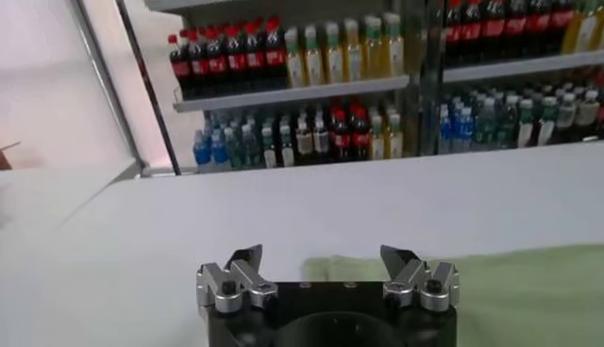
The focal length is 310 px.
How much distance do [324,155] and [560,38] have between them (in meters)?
0.908

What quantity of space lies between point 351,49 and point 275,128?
425 mm

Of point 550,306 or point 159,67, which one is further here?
point 159,67

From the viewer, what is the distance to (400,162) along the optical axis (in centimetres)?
40.0

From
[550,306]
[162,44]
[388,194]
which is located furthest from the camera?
[162,44]

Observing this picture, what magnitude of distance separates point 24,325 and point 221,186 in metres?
0.223

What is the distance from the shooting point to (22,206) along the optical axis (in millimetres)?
423

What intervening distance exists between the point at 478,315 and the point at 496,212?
12.1 centimetres

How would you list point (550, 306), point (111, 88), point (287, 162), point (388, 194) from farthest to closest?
point (111, 88) > point (287, 162) > point (388, 194) > point (550, 306)

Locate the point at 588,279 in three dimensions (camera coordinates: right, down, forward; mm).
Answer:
(208, 73, 224)

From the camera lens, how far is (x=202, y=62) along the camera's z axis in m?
1.133

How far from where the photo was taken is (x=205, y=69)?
1.143 metres

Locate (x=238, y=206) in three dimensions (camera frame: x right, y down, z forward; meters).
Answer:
(-0.073, 0.033, 0.357)

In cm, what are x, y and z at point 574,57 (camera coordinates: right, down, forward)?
(91.3, -40.4, 103.5)

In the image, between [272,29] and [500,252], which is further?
[272,29]

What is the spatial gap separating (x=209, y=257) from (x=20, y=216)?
0.298 meters

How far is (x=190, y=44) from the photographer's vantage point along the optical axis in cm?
112.0

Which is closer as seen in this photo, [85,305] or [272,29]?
[85,305]

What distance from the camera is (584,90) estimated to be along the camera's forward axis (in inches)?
45.06

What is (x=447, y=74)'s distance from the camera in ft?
3.541

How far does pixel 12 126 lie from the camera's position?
195.6 cm

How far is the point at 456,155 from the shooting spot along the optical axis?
39.9cm

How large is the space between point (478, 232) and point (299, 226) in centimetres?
16.4
